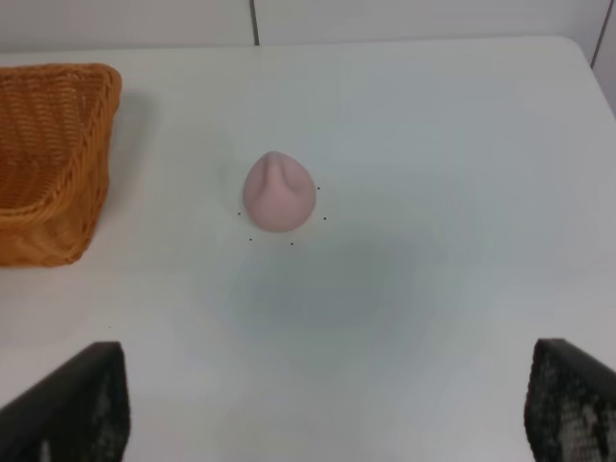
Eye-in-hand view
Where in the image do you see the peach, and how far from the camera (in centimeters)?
279,192, 48 cm

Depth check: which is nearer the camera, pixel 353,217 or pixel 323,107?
Pixel 353,217, it seems.

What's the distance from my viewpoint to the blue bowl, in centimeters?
I can't find the blue bowl in this picture.

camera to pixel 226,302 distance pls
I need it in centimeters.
45 cm.

